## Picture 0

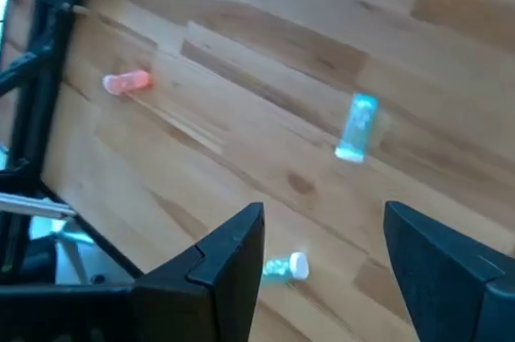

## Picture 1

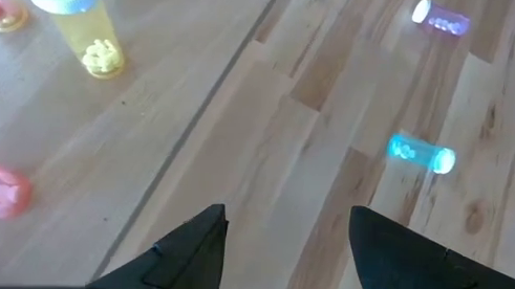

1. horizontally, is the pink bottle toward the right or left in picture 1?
Right.
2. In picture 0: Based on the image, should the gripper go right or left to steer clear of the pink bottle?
Right.
